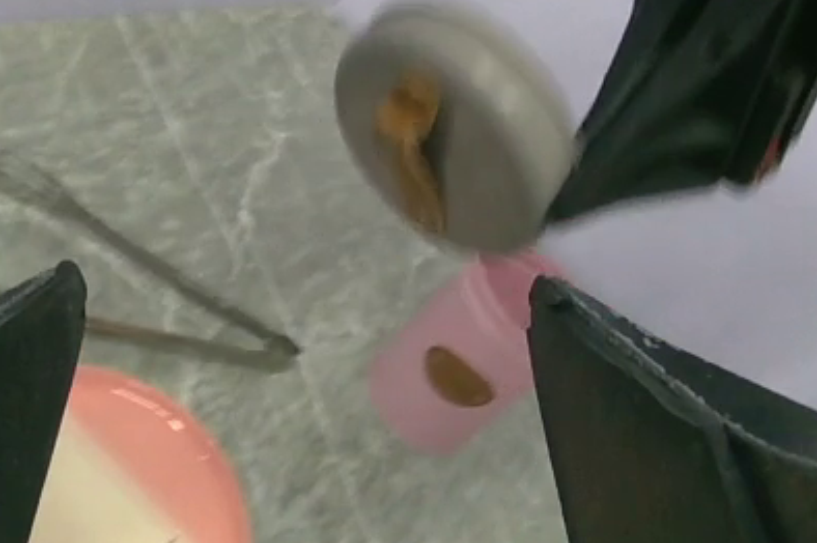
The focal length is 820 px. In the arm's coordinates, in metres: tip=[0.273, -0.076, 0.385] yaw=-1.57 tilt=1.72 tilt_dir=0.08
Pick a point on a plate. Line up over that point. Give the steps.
Plate: pixel (121, 541)
Where the gripper would land: below the image
Offset right in the image ≈ 0.059 m
Offset up in the image ≈ 0.122 m
Image right, in the arm's axes = (cos(yaw), sin(yaw)) = (cos(-1.57), sin(-1.57)) = (0.001, -1.000)
Image up, in the arm's axes = (-sin(yaw), cos(yaw)) = (1.000, 0.001)
Move = offset right × image right + offset up × image up = 0.059 × (0.001, -1.000) + 0.122 × (1.000, 0.001) = (0.122, -0.059) m
Goal = tip + move = (0.273, -0.076) + (0.122, -0.059) = (0.395, -0.135) m
Distance to move = √(0.122² + (-0.059)²) = 0.136 m
Already lined up (within 0.02 m)? 0.136 ≥ 0.02, so no
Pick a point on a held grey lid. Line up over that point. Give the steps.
Held grey lid: pixel (453, 125)
Where the gripper would land: below the image
Offset right in the image ≈ 0.066 m
Offset up in the image ≈ 0.131 m
Image right, in the arm's axes = (cos(yaw), sin(yaw)) = (cos(-1.57), sin(-1.57)) = (0.001, -1.000)
Image up, in the arm's axes = (-sin(yaw), cos(yaw)) = (1.000, 0.001)
Move = offset right × image right + offset up × image up = 0.066 × (0.001, -1.000) + 0.131 × (1.000, 0.001) = (0.131, -0.066) m
Goal = tip + move = (0.273, -0.076) + (0.131, -0.066) = (0.404, -0.142) m
Distance to move = √(0.131² + (-0.066)²) = 0.147 m
Already lined up (within 0.02 m)? 0.147 ≥ 0.02, so no
